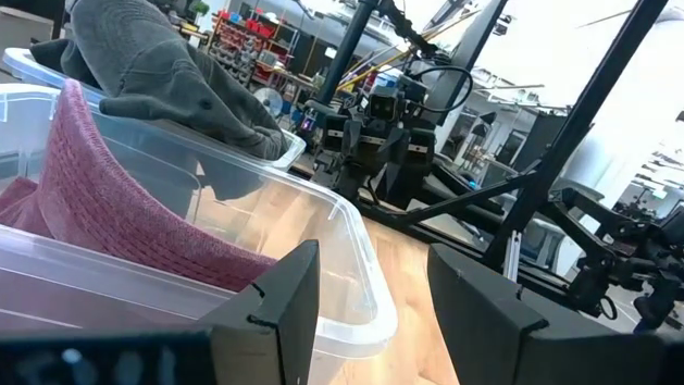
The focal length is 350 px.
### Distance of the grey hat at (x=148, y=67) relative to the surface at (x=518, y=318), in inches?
12.8 in

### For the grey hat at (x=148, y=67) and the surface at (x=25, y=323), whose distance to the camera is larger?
the grey hat at (x=148, y=67)

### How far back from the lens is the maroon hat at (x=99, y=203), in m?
0.145 m

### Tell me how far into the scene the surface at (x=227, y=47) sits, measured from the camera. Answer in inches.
138.2 in

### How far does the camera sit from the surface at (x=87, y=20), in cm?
29.4 cm

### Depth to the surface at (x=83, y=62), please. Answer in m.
0.313 m

